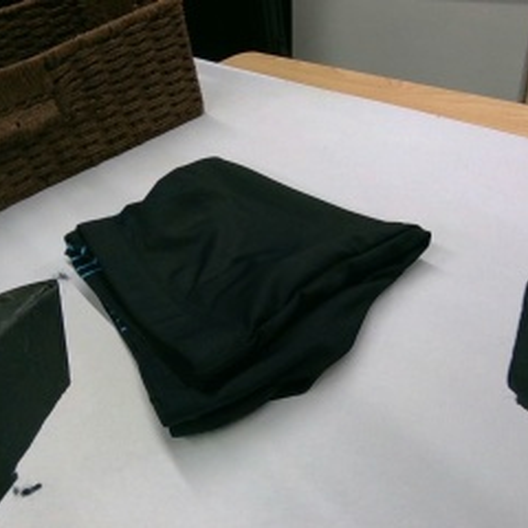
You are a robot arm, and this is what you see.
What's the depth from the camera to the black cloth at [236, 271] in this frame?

27.7 centimetres.

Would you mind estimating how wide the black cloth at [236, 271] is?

16.7 centimetres.

